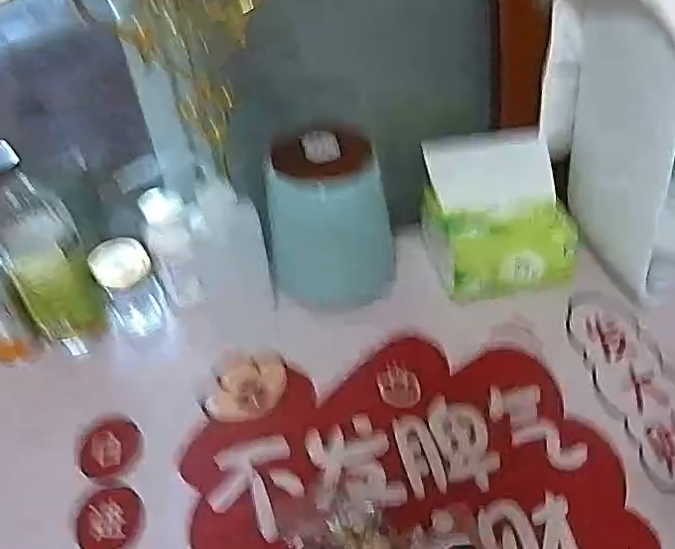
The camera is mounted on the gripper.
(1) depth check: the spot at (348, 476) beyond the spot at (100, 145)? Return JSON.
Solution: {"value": false}
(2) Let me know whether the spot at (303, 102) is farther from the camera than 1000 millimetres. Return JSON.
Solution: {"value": false}
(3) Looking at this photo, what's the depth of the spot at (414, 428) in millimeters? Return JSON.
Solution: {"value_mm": 447}
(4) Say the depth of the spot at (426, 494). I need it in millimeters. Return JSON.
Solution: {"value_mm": 402}
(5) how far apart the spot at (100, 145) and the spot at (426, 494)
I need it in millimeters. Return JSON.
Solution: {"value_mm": 408}
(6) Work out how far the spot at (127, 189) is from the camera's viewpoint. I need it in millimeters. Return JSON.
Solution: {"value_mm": 556}
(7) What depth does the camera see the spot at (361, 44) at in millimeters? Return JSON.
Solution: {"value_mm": 544}
